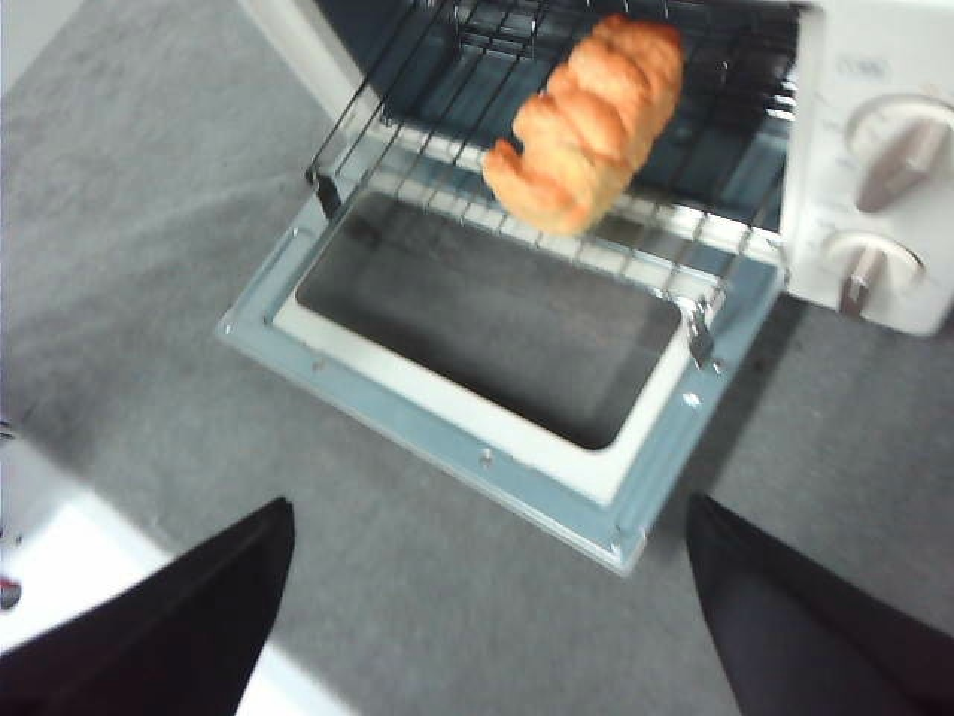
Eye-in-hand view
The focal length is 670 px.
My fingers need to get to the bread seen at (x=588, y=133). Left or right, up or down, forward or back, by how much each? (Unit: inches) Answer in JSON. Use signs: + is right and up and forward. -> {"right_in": 1.7, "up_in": 2.2, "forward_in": 8.4}
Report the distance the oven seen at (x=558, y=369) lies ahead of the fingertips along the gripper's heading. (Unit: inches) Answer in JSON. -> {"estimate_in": 10.0}
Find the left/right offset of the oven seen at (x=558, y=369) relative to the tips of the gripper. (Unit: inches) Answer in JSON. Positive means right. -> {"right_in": 1.6}
